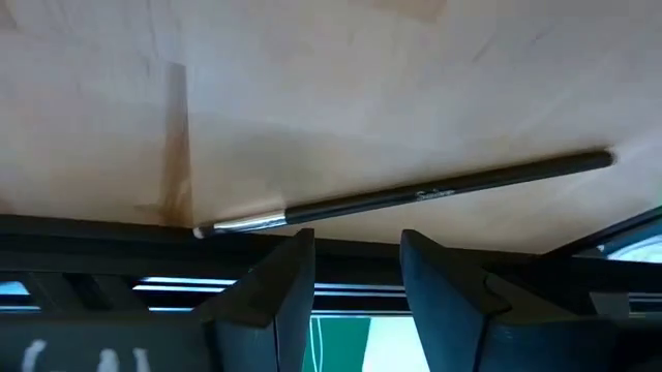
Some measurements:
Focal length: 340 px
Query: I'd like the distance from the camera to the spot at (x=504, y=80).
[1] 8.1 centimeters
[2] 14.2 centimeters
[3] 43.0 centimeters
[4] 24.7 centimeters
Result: [1]
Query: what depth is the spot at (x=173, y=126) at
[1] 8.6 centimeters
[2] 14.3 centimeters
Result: [1]
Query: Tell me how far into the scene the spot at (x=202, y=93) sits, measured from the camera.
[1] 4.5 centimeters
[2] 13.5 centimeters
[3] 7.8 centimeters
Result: [3]
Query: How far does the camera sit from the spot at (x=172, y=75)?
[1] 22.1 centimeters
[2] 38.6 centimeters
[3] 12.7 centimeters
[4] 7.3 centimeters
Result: [4]
